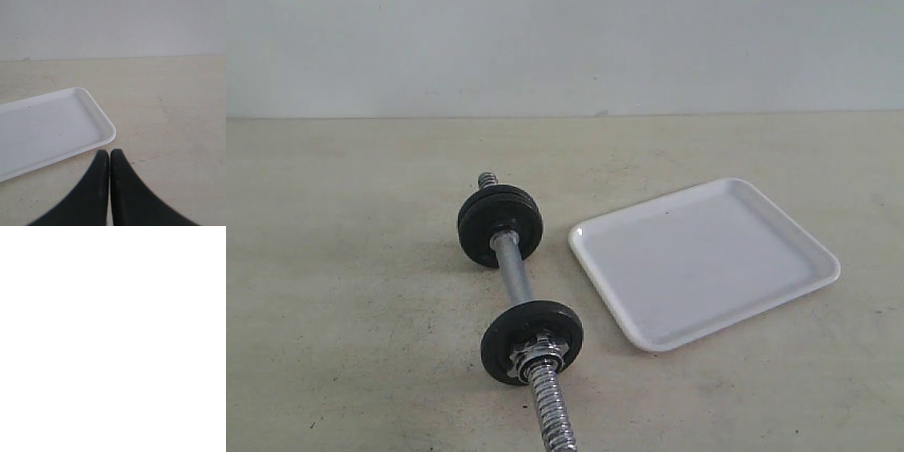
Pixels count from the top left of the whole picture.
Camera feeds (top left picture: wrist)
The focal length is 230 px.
Question: Say whether the tray at x=103, y=136 sits closer to the lens than point x=113, y=174 does. Reply YES or NO.
Answer: NO

Question: Which has the larger depth value, point x=156, y=129 or point x=84, y=66?
Answer: point x=84, y=66

Question: Tell me the distance between the camera and point x=222, y=153.
Answer: approx. 36.6 cm

Question: Is point x=91, y=180 at a shallower depth than point x=40, y=58? Reply YES or NO.
Answer: YES

Question: Report the depth value at point x=122, y=77.
Answer: approx. 57.0 cm

Question: Find the distance between the tray at x=103, y=136 and point x=91, y=180.
Answer: approx. 31.2 cm

